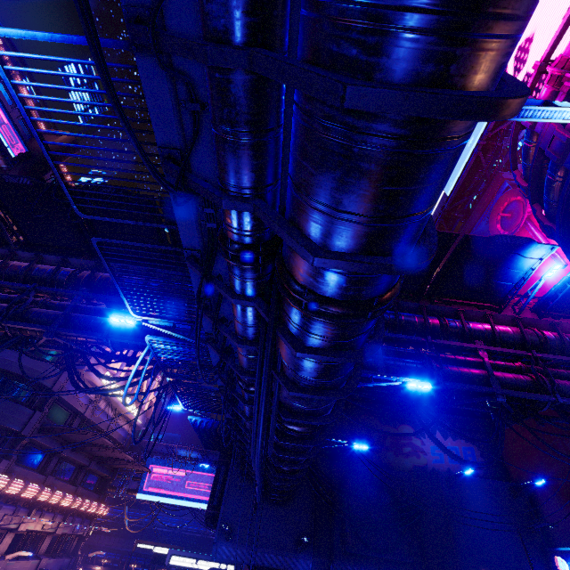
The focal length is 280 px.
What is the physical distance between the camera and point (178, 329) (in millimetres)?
13836

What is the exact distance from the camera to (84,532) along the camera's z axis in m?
27.2

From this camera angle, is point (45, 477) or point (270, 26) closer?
point (270, 26)

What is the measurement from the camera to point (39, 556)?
73.8 ft

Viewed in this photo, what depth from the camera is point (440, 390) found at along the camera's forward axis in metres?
13.0

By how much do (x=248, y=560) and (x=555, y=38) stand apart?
90.8 ft

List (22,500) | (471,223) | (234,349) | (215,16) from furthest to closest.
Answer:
(471,223) > (22,500) > (234,349) > (215,16)

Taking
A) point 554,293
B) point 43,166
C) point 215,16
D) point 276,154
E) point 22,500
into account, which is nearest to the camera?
point 215,16

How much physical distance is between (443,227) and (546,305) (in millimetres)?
23171

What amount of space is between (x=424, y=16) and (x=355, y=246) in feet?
5.82

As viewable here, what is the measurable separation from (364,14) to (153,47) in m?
2.05

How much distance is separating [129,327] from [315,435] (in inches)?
399

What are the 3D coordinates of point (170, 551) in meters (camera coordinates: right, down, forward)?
(-8.18, 19.07, 20.38)

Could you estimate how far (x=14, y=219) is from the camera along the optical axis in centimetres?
1512

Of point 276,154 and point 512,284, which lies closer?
point 276,154

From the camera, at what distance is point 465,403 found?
13812 millimetres

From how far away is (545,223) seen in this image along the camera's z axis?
32.3 feet

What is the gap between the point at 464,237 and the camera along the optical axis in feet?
41.6

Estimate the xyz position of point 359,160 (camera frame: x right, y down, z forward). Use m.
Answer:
(0.63, -1.05, 2.41)

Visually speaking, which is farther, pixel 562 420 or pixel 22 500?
pixel 22 500

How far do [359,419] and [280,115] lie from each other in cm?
2598

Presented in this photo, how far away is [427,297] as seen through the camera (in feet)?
50.9

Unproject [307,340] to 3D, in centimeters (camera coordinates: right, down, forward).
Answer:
(36, 88, 452)
